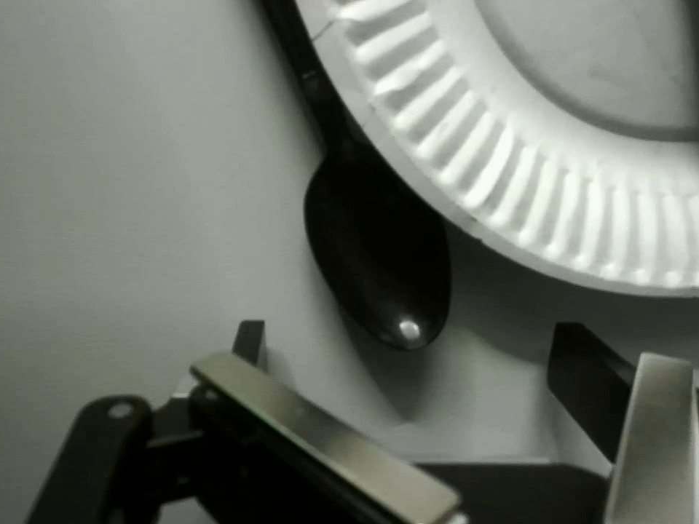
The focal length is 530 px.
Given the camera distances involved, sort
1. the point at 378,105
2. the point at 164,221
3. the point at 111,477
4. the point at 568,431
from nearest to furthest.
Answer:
the point at 111,477 → the point at 378,105 → the point at 164,221 → the point at 568,431

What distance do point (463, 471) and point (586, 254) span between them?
3.14 inches

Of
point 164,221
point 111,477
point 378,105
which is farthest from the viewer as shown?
point 164,221

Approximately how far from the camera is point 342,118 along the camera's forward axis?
0.144 meters

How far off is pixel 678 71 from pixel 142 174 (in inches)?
5.93

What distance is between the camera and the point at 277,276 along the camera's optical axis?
16.0cm

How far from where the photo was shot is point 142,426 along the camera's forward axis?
0.097 metres

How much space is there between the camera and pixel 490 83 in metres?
0.145

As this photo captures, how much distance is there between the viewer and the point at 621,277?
0.149 metres

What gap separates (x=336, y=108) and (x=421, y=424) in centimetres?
10.8

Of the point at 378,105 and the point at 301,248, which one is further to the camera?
the point at 301,248

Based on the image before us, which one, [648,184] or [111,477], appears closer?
[111,477]

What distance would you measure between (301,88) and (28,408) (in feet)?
0.431

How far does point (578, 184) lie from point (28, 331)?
0.546 feet

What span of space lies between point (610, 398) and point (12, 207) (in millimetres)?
167

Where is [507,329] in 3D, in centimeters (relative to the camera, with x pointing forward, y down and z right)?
(17.6, 2.2, 5.0)

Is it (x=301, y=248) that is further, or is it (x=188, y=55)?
(x=301, y=248)

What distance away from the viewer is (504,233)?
0.465ft

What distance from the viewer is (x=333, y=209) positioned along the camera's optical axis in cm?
14.6

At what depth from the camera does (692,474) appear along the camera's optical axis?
3.47 inches

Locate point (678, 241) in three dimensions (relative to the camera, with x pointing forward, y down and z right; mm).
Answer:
(155, -6, 91)

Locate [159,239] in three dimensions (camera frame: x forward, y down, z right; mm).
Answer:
(152, -7, -56)

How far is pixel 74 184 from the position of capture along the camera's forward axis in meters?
0.145
